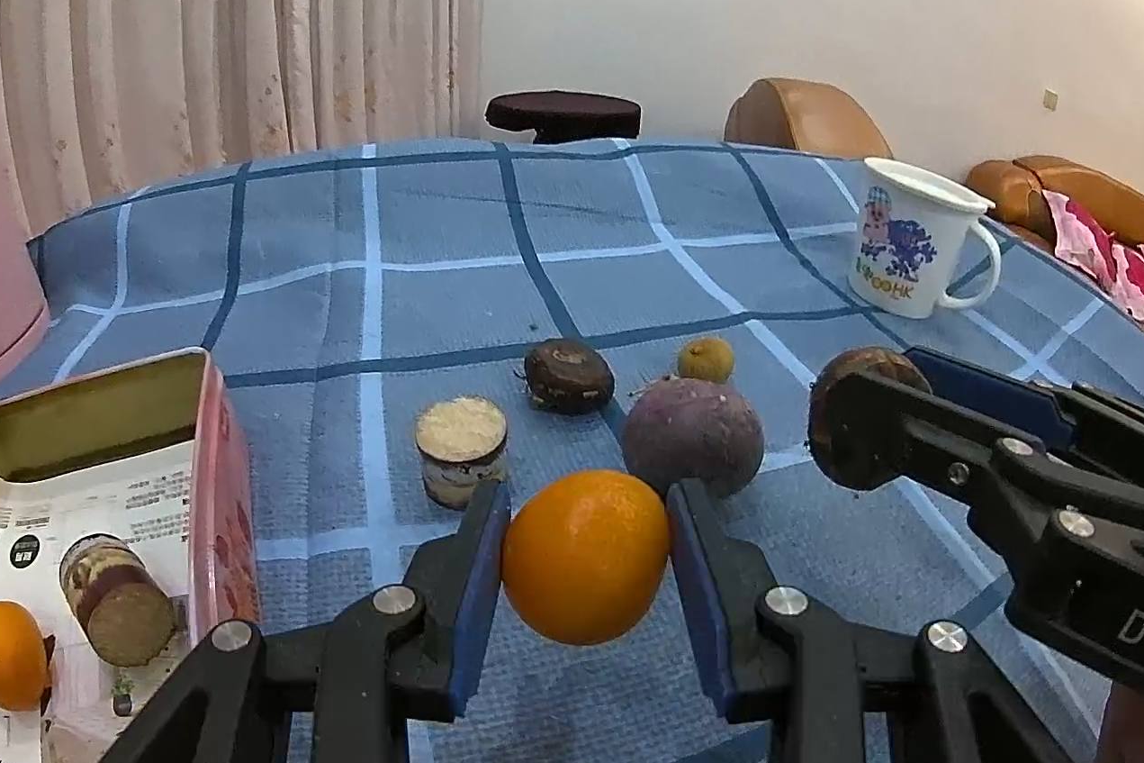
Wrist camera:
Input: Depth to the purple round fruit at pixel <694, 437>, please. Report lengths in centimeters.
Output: approximately 17.5 cm
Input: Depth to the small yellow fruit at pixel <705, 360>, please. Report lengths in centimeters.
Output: approximately 25.4 cm
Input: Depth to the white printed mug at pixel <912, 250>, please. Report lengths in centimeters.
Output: approximately 32.2 cm
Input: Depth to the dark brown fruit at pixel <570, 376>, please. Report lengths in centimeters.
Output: approximately 23.0 cm
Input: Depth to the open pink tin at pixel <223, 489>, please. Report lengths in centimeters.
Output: approximately 14.9 cm
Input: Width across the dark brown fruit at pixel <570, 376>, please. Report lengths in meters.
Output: approximately 0.040 m
